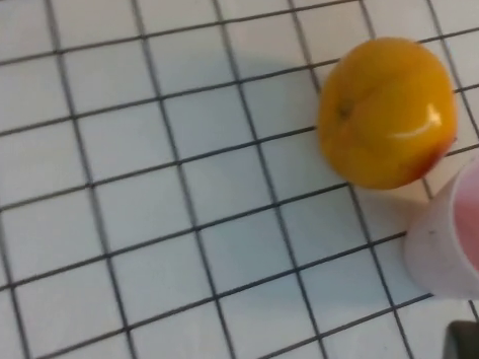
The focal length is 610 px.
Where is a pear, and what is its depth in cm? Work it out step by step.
Pixel: (387, 112)
Endpoints: (387, 38), (387, 190)
Apparent size = 190 - 38 = 152 px
Physical size ≈ 7.9 cm
Distance from the camera = focal length × physical size / apparent size = 610 × 7.9 / 152 = 31.7 cm
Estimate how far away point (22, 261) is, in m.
0.320
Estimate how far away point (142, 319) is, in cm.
32.5
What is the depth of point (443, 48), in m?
0.407
